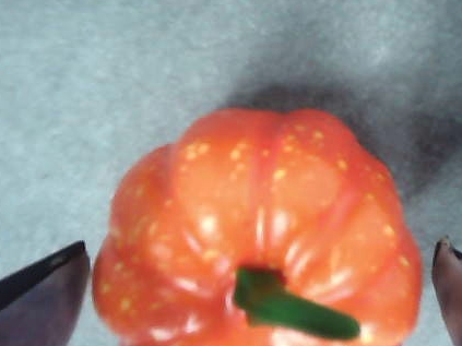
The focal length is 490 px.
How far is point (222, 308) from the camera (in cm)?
9.8
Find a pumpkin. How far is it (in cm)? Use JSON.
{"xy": [257, 253], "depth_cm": 9.5}
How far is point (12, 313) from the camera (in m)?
0.095
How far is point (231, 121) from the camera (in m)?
0.110
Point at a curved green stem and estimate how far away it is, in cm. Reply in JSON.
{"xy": [289, 309], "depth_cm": 8.5}
